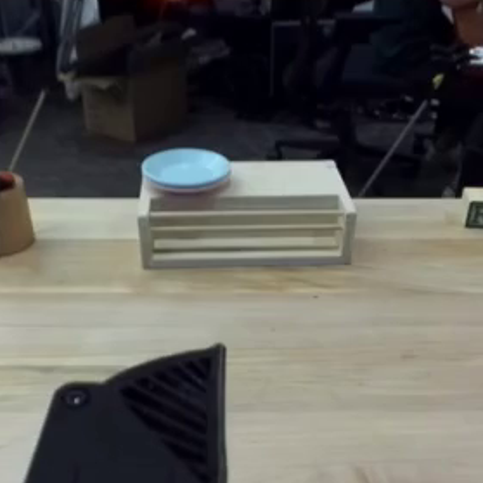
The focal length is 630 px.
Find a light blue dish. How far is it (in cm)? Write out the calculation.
Location: (182, 168)
Opposite edges: (142, 168), (229, 168)
Size in pixels = 229 - 142 = 87 px
Physical size ≈ 7.8 cm
Distance = focal length × physical size / size in pixels = 630 × 7.8 / 87 = 56.5 cm
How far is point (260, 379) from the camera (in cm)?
43.5
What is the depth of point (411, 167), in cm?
294.0
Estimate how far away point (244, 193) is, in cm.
55.8
